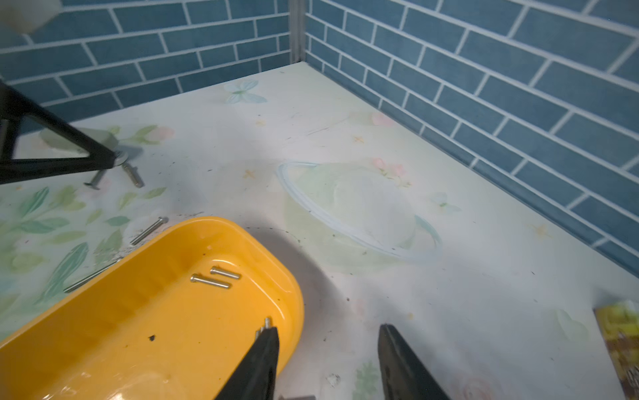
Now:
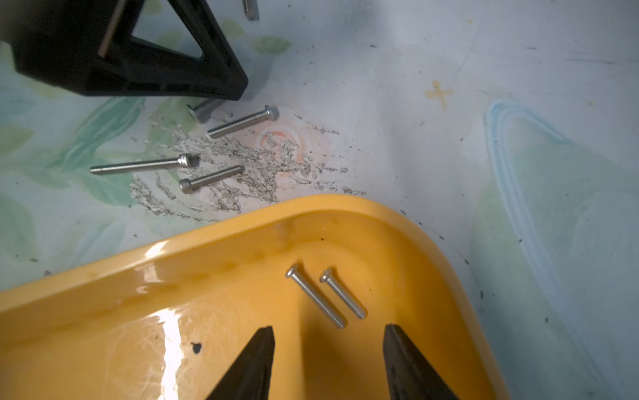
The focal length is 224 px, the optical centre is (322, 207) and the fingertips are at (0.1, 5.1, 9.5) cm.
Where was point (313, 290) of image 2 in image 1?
[208, 279]
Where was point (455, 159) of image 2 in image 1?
[266, 194]
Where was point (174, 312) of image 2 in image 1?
[134, 327]
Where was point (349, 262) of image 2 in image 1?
[224, 259]
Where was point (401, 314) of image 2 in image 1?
[257, 267]
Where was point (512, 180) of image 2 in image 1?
[297, 190]
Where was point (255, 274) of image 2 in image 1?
[175, 288]
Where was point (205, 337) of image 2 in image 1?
[155, 331]
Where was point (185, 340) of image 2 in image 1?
[144, 336]
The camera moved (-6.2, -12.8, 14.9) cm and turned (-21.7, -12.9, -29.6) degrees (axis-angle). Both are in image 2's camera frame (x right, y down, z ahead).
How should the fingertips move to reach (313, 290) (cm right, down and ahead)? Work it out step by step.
Match in image 1: (208, 279)
Lens distortion: small
Without the rotation = (208, 279) rotated by (21.7, 12.9, 29.6) degrees = (267, 146)
Shift in y = 146 − 290 = -144 px
Pixels from centre = 146 − 207 = -61 px
Depth = (focal length × move down − pixels from centre × move ahead) / shift = (224 × (-12.8) − (-61) × 14.9) / (-144) = (-2867.2 − (-908.9)) / (-144) = -1958.3 / (-144) = 13.6 cm
Right of the camera ≈ -0.6 cm
Down from the camera ≈ 4.7 cm
Offset = (right, down, depth) − fingertips = (-0.6, 4.7, 13.6) − (0.1, 5.1, 9.5) = (-0.7, -0.4, 4.1) cm
Would closing now pinch that exact spot? no
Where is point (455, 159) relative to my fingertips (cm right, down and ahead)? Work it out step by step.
Match in image 1: (266, 194)
Lens distortion: small
Without the rotation = (266, 194) rotated by (21.7, 12.9, 29.6) degrees = (350, 91)
Shift in x = 350 − 455 = -105 px
Pixels from centre = 350 − 322 = 28 px
Depth = (focal length × move right − pixels from centre × move ahead) / shift = (224 × (-6.2) − 28 × 14.9) / (-105) = (-1388.8 − 417.2) / (-105) = -1806 / (-105) = 17.2 cm
Right of the camera ≈ 10.2 cm
Down from the camera ≈ -3.4 cm
Offset = (right, down, depth) − fingertips = (10.2, -3.4, 17.2) − (0.1, 5.1, 9.5) = (10.1, -8.5, 7.7) cm
Would closing now pinch that exact spot? no
